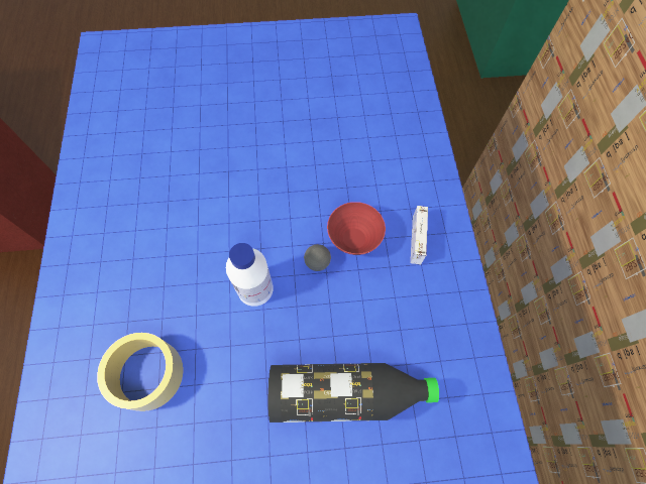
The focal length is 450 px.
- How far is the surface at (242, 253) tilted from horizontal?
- 0 deg.
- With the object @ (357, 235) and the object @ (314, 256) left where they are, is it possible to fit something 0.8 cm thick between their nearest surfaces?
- Yes.
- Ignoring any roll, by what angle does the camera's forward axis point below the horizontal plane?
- 66 deg.
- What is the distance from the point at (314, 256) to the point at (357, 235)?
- 9.1 cm.
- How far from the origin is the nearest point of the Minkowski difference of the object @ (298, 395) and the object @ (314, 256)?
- 13.6 cm.
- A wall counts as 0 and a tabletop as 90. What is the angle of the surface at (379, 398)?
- 70 deg.
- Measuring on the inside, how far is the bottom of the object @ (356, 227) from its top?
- 3.9 cm.
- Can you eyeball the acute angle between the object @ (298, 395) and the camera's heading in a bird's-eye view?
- 87 deg.
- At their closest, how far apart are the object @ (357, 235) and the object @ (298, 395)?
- 15.1 cm.
